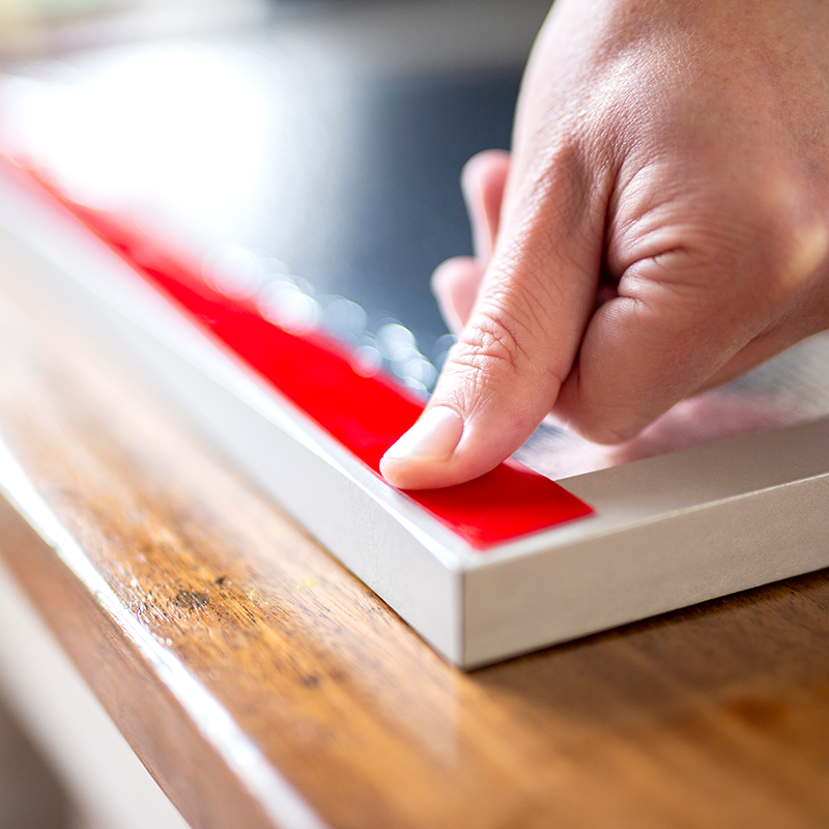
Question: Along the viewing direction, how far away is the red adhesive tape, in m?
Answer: Somewhere near 0.270 metres.

